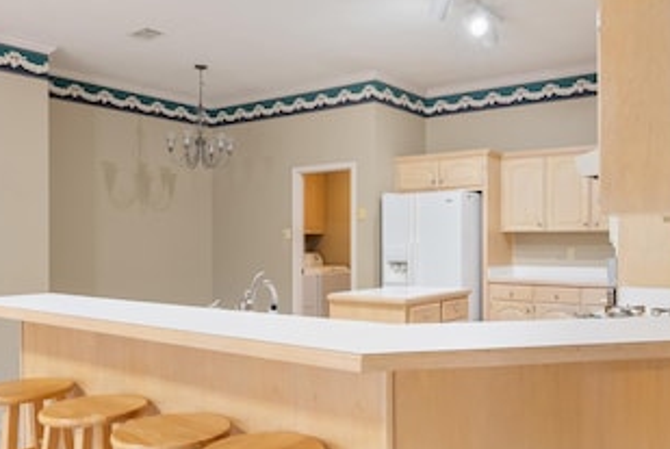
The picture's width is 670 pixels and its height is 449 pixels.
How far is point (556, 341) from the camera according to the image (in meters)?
1.37

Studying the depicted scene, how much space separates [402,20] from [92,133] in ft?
10.3

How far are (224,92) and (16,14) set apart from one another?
7.55ft

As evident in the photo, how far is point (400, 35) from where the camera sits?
15.5ft

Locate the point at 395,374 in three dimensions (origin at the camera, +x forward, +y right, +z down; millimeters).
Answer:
(1438, 140, 335)

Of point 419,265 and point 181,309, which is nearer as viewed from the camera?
point 181,309

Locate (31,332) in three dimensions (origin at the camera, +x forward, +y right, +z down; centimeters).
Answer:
(253, -113, 41)

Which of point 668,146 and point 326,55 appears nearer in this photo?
point 668,146

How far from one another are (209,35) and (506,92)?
2.69m

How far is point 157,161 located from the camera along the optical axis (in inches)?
257

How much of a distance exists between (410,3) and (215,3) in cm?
122

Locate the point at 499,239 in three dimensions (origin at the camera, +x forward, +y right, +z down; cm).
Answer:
(565, 147, 14)

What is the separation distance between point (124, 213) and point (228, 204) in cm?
106

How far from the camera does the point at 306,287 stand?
650 cm

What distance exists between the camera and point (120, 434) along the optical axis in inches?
66.6

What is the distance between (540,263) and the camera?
5651 mm

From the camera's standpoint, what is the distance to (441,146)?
634cm

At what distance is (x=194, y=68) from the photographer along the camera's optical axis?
18.7 ft

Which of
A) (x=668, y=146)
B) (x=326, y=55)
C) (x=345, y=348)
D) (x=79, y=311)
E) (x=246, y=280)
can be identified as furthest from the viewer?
(x=246, y=280)

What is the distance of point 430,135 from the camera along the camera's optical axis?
253 inches

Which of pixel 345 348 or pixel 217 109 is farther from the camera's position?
pixel 217 109

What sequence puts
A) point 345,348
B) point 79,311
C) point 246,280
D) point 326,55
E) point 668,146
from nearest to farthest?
point 345,348
point 79,311
point 668,146
point 326,55
point 246,280

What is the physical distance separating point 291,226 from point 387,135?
1.31m
